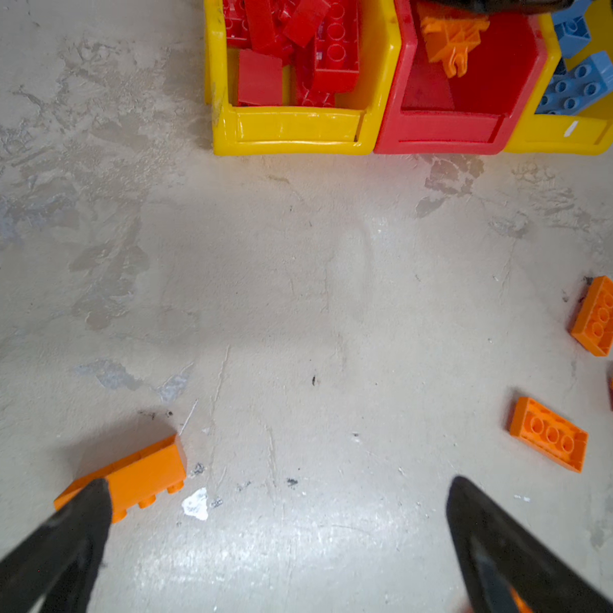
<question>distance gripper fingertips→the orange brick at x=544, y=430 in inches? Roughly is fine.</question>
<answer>about 11 in</answer>
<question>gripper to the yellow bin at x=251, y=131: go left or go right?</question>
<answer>left</answer>
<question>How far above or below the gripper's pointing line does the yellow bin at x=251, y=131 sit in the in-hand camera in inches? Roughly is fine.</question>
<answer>up 3 in</answer>
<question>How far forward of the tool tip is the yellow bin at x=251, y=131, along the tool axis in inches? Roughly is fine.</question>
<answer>about 7 in</answer>
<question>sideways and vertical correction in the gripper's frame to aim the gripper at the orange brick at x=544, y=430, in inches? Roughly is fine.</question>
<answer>right 8 in, down 5 in</answer>
